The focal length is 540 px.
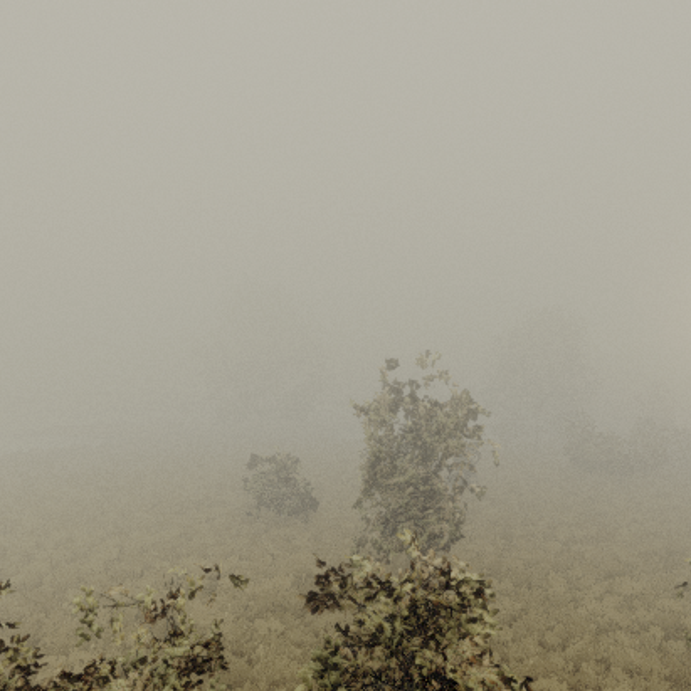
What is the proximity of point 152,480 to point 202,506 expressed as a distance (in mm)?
9093

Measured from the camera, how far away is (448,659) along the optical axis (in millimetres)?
6570

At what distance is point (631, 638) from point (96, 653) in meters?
12.2

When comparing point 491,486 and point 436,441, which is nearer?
point 436,441

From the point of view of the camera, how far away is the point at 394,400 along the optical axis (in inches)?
613

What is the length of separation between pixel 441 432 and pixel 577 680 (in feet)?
23.0

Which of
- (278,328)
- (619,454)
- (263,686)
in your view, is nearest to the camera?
(263,686)

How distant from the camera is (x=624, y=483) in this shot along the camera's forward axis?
110ft

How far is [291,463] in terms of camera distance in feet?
78.9

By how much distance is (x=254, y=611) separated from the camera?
14215 mm

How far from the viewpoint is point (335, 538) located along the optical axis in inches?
802

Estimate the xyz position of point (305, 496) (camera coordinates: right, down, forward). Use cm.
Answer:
(-161, 661, 2360)

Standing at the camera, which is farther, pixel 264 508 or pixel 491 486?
pixel 491 486

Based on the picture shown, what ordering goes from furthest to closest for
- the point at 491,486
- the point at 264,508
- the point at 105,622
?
the point at 491,486 → the point at 264,508 → the point at 105,622

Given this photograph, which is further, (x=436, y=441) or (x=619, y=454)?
(x=619, y=454)

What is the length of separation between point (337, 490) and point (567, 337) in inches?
1155

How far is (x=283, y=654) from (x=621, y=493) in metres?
24.7

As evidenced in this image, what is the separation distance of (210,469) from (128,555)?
17873 mm
